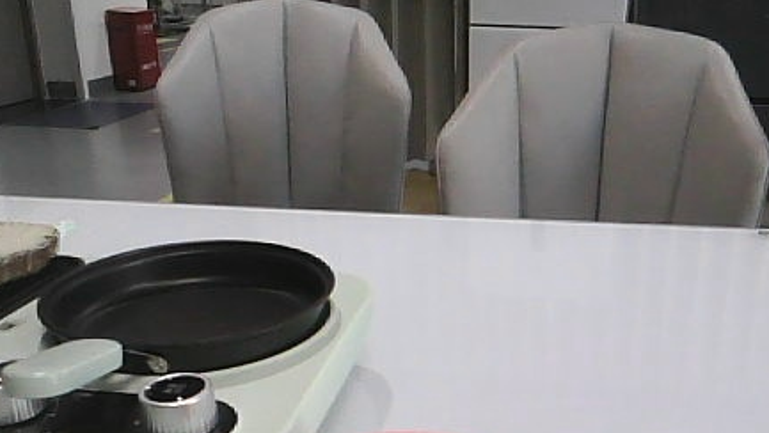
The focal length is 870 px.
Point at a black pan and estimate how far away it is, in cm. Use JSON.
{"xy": [205, 304], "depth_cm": 55.3}
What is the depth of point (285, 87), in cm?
180.7
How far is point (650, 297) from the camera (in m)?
0.719
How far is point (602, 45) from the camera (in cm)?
135.4
